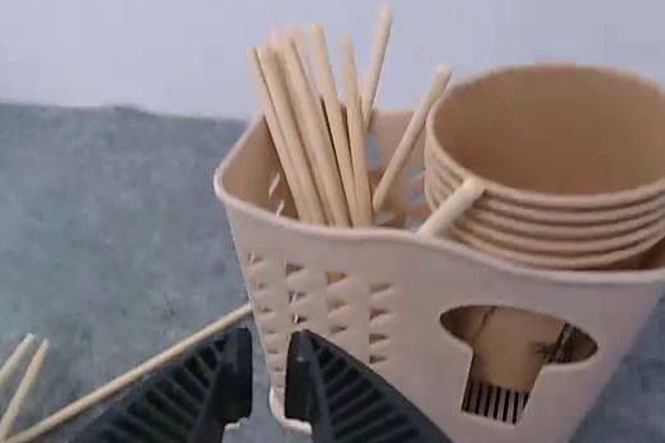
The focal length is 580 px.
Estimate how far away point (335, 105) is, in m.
0.238
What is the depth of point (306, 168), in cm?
24.2
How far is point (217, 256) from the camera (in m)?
0.403
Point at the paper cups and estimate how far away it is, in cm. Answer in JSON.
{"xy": [564, 140], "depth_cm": 20.7}
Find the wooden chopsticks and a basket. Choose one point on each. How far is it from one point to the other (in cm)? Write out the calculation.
Wooden chopsticks: at (306, 140), depth ≈ 24.0 cm
Basket: at (390, 295), depth ≈ 20.4 cm
Gap across the image ≈ 6.7 cm
Depth gap = 24.0 − 20.4 = 3.6 cm
Total distance = √(gap across the image² + depth gap²) = √(6.7² + 3.6²) = 7.6 cm
